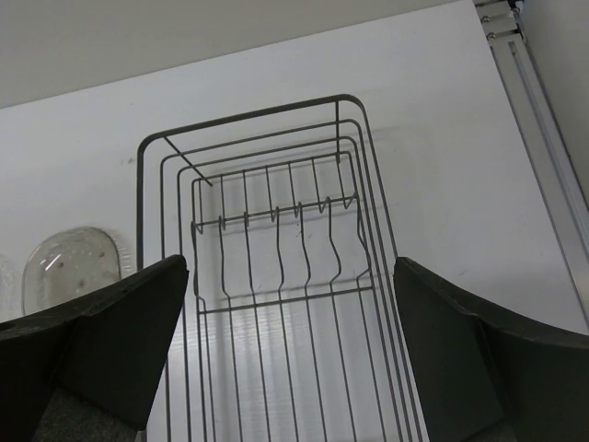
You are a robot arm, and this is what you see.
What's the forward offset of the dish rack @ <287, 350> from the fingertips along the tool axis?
about 71 mm
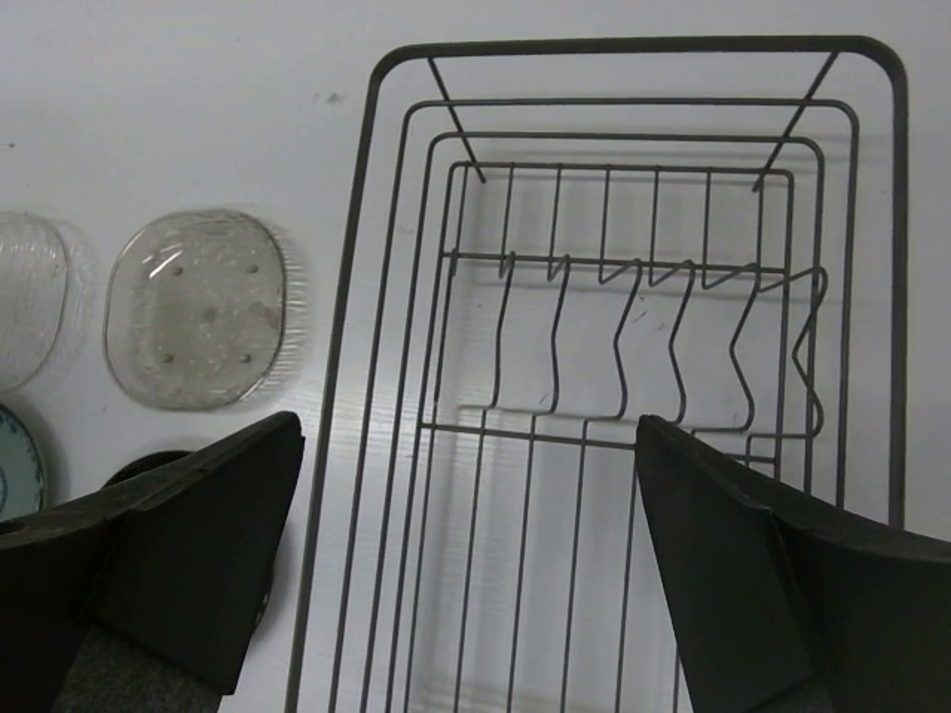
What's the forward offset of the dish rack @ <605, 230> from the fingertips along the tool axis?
about 221 mm
